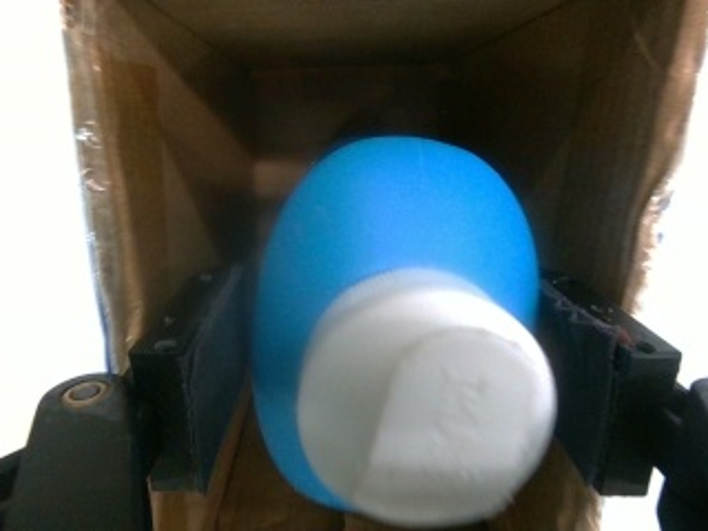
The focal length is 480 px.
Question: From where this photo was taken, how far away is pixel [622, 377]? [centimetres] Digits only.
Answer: 7.0

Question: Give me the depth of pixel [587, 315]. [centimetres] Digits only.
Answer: 7.7

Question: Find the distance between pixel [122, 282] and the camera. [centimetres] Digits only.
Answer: 8.4

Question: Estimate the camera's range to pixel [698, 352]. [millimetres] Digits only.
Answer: 281

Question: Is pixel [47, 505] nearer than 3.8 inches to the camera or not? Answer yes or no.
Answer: yes

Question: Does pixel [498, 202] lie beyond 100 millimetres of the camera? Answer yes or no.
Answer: no

